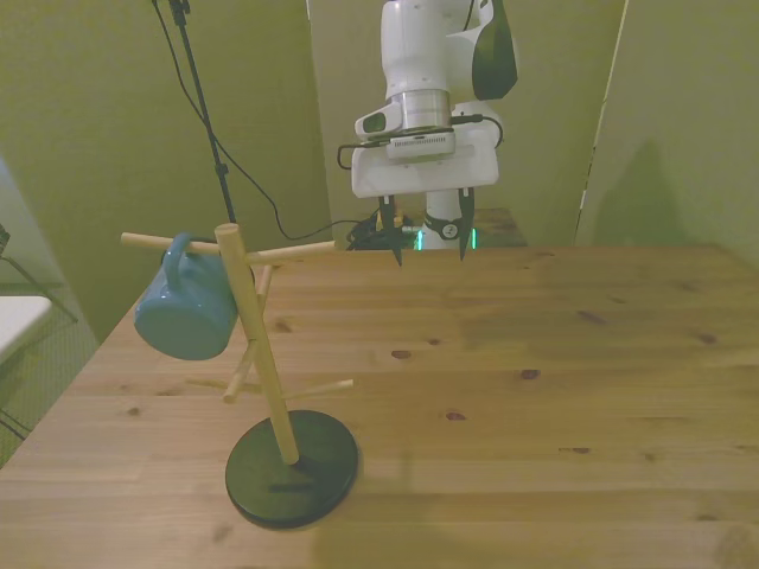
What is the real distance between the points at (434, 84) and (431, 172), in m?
0.11
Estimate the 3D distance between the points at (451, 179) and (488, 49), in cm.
18.2
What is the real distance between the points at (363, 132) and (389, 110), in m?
0.04
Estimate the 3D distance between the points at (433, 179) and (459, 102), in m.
0.15
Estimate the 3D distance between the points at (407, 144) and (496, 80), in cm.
15.7
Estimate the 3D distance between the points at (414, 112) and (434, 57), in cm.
7.2
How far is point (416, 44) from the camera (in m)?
0.58
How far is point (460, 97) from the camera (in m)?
0.68
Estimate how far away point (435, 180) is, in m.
0.63
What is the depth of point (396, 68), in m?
0.60
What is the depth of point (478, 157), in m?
0.62
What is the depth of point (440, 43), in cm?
59.2
